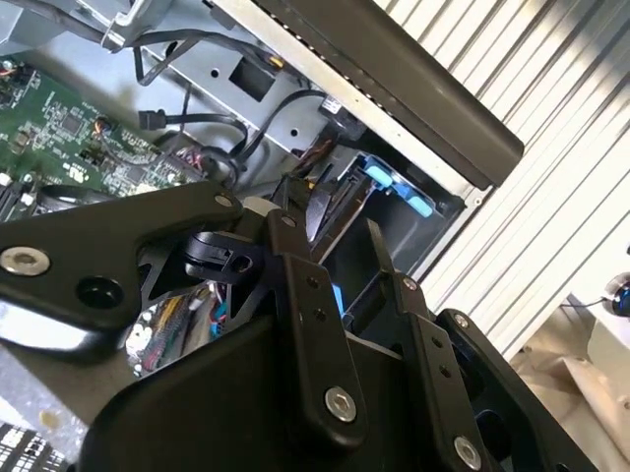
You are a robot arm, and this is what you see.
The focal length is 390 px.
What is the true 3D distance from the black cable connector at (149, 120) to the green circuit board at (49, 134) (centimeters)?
about 9.0 cm

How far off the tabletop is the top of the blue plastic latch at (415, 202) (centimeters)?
about 15.6 cm

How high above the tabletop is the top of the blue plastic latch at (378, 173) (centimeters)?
about 15.5 cm

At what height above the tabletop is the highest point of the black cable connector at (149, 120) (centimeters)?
about 4.6 cm

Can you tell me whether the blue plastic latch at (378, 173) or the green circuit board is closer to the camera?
the blue plastic latch

